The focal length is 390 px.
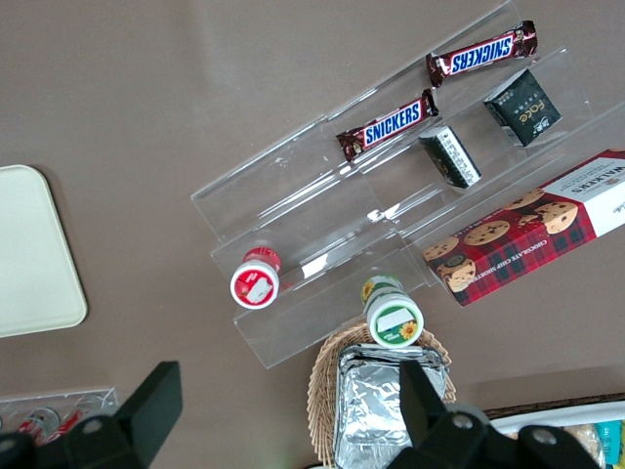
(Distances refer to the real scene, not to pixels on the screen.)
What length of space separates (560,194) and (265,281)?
1.098ft

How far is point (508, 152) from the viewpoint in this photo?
56.6 cm

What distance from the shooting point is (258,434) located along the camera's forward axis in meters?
0.675

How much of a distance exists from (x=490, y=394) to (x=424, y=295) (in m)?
0.218

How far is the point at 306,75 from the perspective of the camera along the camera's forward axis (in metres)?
0.538

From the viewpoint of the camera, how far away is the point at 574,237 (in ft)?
1.282

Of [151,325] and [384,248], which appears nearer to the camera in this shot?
[384,248]

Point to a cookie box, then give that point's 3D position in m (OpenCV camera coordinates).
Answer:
(532, 228), at (0.216, -0.004, 0.394)

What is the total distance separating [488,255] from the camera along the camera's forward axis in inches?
15.54

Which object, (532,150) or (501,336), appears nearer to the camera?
(532,150)

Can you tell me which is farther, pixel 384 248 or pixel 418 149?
pixel 418 149

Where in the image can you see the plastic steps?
(322, 187)

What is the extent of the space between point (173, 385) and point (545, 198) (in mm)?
438

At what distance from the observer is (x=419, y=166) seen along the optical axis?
0.568 metres

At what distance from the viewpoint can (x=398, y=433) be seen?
0.576 m

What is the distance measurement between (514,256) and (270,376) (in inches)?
17.18

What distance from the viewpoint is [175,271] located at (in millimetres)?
599

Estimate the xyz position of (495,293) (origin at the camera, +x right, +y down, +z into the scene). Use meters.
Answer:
(0.279, 0.098, 0.614)

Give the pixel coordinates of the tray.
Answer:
(30, 253)

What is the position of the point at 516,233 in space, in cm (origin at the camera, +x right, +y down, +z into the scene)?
(20.4, 0.1, 40.1)
